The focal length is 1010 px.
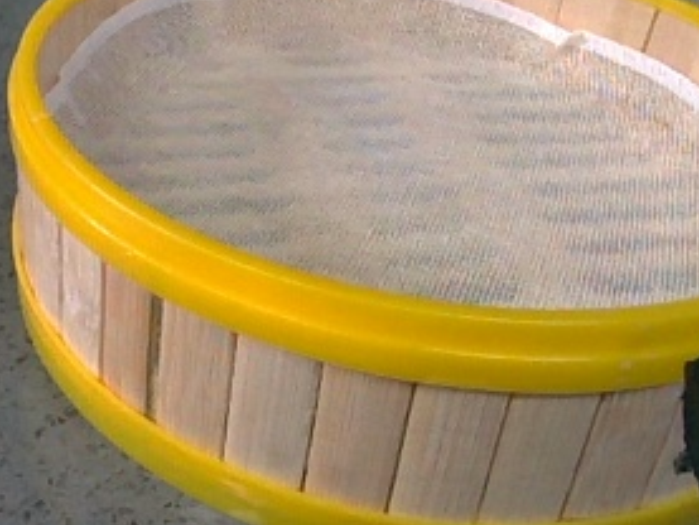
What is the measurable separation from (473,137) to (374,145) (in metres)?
0.033

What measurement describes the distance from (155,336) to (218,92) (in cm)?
13.6

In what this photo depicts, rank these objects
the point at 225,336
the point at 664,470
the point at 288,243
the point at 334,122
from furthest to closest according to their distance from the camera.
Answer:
the point at 334,122 → the point at 288,243 → the point at 664,470 → the point at 225,336

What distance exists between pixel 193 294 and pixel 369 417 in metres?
0.041

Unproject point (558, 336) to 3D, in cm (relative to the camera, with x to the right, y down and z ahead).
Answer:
(3.6, 1.3, 19.0)

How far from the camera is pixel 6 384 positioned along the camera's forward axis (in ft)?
0.795

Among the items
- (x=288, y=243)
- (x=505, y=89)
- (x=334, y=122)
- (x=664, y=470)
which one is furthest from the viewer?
(x=505, y=89)

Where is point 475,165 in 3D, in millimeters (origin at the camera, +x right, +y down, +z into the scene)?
(36, -29, 307)

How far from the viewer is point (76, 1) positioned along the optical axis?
0.935 ft

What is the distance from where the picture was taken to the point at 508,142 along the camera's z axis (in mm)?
321

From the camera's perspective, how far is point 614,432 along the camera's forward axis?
20.7cm

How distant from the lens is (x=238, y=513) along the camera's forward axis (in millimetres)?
220

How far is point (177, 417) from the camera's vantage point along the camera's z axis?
0.215 metres

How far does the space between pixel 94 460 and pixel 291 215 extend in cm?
8.4

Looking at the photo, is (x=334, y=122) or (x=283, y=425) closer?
(x=283, y=425)

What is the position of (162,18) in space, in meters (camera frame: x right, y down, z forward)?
(-0.061, -0.081, 0.325)

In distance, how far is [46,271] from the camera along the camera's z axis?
23.2cm

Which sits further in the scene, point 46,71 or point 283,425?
point 46,71

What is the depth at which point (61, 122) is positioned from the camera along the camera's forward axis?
27.3 cm

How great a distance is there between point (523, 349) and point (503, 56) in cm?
19.6

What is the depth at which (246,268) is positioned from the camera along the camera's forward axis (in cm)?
19.0

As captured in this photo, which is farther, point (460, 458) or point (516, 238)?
point (516, 238)

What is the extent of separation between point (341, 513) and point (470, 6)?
0.213 metres
